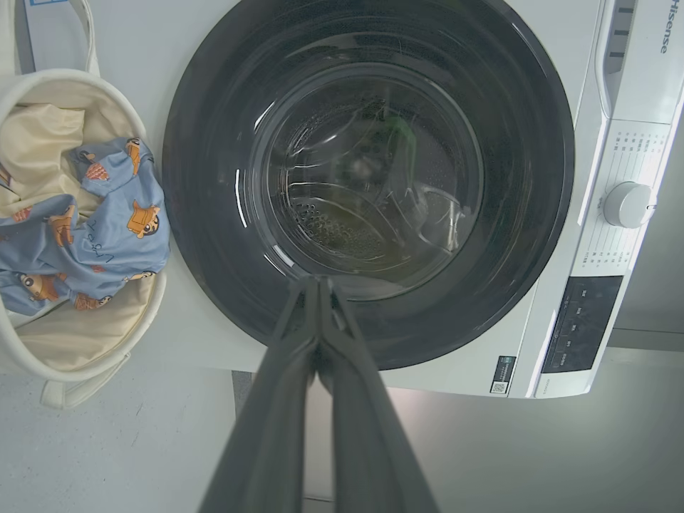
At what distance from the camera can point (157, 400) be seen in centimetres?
88.8

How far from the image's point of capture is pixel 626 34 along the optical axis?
0.39 metres

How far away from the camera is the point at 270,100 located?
43.0 centimetres

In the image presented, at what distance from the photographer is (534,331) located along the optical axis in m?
0.52

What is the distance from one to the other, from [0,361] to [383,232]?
430mm

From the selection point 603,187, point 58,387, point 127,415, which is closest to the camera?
point 58,387

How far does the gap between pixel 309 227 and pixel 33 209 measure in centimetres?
31.3

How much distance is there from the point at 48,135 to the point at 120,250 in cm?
13.2

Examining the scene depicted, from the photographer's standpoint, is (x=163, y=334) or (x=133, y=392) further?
(x=133, y=392)

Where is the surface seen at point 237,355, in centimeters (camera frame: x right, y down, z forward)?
(-17.0, 16.3, 56.6)

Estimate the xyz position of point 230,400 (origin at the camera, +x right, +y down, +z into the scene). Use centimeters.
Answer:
(-44.9, 58.5, 140.1)

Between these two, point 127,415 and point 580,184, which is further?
point 127,415

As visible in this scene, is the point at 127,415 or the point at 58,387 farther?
the point at 127,415

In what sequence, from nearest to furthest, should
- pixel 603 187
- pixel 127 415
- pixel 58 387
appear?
1. pixel 58 387
2. pixel 603 187
3. pixel 127 415

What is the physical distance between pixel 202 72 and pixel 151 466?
3.156 feet

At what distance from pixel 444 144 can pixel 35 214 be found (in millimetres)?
445

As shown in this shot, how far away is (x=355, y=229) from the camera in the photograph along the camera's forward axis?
0.50m

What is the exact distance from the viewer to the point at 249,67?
0.40m

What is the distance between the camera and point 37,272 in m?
0.32

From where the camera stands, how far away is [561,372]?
21.09 inches

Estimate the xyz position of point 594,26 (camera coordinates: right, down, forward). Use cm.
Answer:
(27.7, -25.3, 37.2)

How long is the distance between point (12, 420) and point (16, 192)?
407 millimetres

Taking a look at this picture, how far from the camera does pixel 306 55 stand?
1.334ft
